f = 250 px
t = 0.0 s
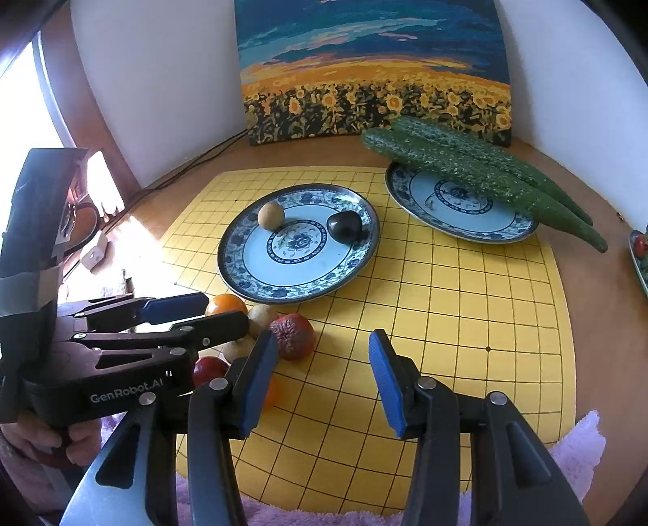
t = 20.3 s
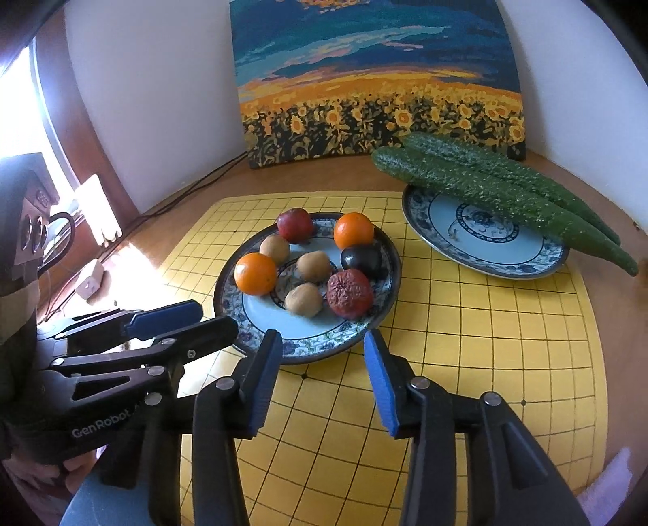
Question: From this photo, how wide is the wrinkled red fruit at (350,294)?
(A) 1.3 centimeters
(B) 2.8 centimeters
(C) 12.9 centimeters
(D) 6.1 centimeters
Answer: B

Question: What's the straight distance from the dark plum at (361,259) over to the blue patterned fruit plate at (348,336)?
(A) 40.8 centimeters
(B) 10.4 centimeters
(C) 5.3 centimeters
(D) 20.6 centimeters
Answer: C

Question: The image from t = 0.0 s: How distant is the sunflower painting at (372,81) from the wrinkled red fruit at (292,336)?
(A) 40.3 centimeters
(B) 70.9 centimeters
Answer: A

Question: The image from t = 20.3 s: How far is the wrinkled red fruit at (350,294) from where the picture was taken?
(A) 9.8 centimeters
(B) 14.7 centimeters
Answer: B

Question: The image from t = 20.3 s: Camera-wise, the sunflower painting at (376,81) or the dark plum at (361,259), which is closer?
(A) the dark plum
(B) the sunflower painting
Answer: A

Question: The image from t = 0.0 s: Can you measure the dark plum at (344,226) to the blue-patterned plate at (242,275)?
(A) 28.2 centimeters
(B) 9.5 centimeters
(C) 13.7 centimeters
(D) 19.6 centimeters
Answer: B

